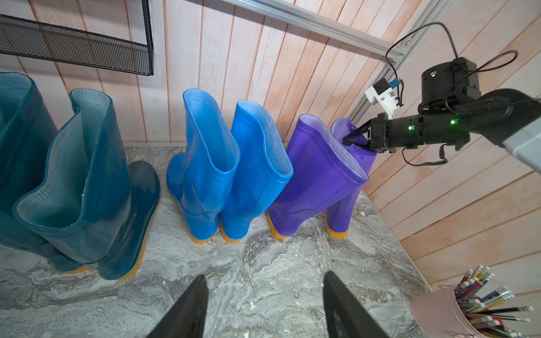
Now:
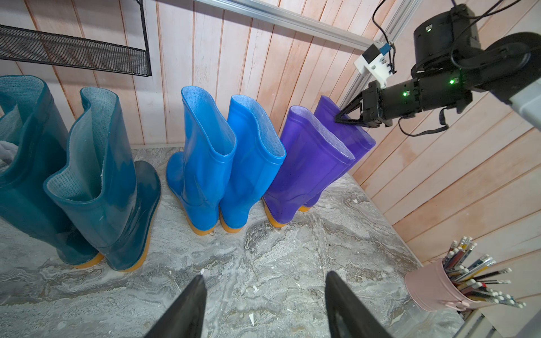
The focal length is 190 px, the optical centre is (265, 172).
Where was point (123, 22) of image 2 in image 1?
[128, 15]
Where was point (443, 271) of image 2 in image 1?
[455, 300]
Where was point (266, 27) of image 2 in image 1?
[279, 26]
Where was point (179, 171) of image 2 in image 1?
[180, 174]
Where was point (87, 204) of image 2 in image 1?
[63, 230]
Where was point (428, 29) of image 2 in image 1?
moved
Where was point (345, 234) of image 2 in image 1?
[350, 249]
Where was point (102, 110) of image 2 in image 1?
[95, 113]
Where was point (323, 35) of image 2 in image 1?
[339, 37]
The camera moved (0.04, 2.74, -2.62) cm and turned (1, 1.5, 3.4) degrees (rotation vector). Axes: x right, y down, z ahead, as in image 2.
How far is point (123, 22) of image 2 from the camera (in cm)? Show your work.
Same point in image 1: (128, 15)
Lens distortion: small, but non-square pixels can throw off triangulation
Estimated depth ≈ 39.6 cm
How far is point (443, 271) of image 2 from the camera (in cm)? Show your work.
Same point in image 1: (455, 300)
Lens distortion: small, but non-square pixels can throw off triangulation
Estimated depth ≈ 43.9 cm
